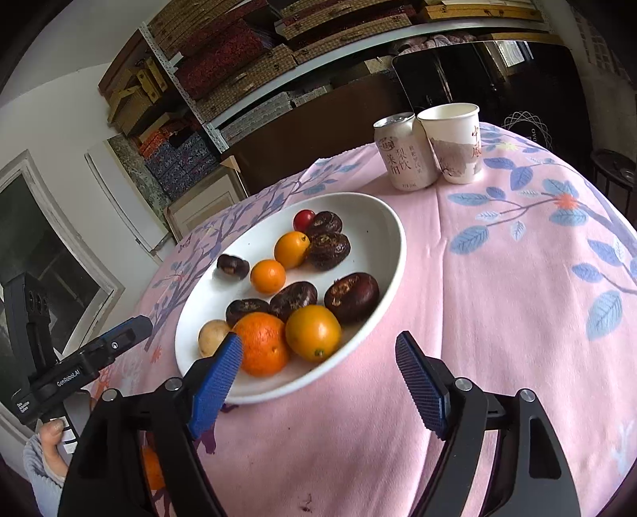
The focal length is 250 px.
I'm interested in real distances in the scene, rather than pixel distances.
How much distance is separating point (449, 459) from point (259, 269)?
0.719 ft

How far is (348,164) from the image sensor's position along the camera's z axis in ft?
1.42

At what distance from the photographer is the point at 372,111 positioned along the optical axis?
85.1cm

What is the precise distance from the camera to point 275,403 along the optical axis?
166 mm

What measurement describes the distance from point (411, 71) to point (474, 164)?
783 millimetres

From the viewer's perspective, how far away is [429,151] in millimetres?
245

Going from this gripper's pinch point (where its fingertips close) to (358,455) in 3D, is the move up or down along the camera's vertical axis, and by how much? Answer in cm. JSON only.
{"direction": "down", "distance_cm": 7.1}

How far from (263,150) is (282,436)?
46.45 inches

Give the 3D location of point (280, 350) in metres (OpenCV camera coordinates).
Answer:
(-0.027, 0.054, 0.160)

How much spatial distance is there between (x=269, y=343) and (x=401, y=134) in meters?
0.25

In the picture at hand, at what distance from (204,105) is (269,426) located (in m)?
1.32

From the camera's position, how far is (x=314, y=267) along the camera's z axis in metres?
0.25

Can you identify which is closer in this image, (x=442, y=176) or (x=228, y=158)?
(x=442, y=176)

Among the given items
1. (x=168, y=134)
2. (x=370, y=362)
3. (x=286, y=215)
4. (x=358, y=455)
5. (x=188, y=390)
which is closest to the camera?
(x=188, y=390)

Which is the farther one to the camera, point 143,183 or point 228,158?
point 143,183

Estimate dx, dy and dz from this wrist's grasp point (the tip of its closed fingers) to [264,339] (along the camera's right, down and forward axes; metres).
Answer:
(-0.038, 0.009, 0.027)

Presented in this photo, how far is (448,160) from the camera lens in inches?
8.89

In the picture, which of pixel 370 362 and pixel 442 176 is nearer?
pixel 370 362

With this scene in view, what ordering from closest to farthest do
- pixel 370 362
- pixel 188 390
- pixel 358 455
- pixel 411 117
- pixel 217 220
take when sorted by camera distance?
pixel 188 390, pixel 358 455, pixel 370 362, pixel 411 117, pixel 217 220

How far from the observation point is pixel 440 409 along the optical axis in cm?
6.3

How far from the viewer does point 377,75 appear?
2.434 feet

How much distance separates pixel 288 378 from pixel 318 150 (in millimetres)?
1057

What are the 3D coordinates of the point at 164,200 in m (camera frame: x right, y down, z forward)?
(-1.074, -0.491, 1.394)

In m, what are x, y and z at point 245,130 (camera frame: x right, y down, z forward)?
(-0.376, -0.711, 1.048)

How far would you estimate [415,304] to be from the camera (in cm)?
16.9

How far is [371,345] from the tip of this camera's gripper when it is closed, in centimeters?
5.3

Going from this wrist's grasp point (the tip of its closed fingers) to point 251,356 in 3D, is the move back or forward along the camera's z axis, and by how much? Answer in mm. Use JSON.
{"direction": "forward", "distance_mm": 23}
